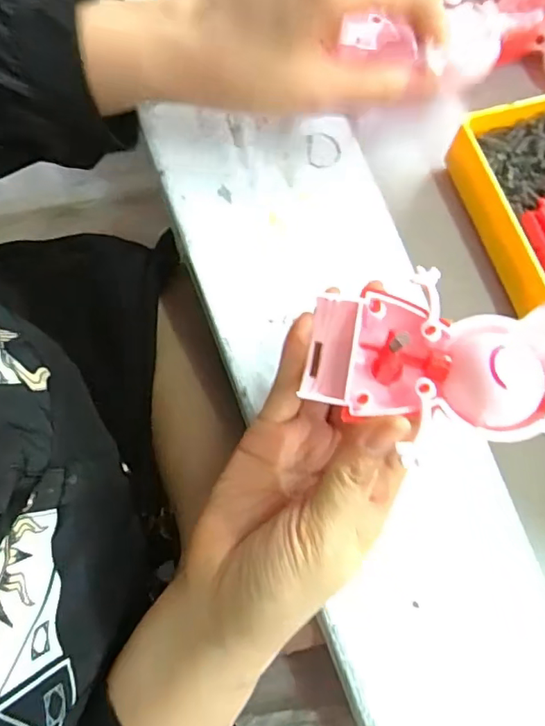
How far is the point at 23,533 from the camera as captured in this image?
0.237 metres

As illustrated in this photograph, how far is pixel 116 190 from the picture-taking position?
657 mm

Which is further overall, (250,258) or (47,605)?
(250,258)

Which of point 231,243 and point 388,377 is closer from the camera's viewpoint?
point 388,377

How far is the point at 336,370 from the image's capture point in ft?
0.706

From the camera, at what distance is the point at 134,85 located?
0.259m

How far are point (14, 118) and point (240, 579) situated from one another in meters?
0.270

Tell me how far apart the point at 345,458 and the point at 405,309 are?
6.3cm

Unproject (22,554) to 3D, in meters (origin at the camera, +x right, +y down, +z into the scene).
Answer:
(-0.112, 0.085, 0.234)

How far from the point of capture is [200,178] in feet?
0.982

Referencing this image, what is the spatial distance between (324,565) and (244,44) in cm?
22.7

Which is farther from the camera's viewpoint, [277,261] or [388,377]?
[277,261]

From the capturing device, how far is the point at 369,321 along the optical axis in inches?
8.56

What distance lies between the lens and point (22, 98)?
0.270 m

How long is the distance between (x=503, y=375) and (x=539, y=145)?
17.7cm

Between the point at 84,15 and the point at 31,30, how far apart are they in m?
0.029

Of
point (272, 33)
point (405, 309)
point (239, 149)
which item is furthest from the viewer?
point (239, 149)

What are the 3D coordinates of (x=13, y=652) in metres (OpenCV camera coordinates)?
(-0.106, 0.118, 0.215)

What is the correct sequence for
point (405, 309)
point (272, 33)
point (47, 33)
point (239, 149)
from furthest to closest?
point (239, 149) → point (47, 33) → point (272, 33) → point (405, 309)

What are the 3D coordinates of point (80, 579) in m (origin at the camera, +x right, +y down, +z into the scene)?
(-0.095, 0.107, 0.261)

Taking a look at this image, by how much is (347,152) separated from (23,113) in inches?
7.39

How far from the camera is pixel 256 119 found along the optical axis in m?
0.313

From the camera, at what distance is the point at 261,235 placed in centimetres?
29.5
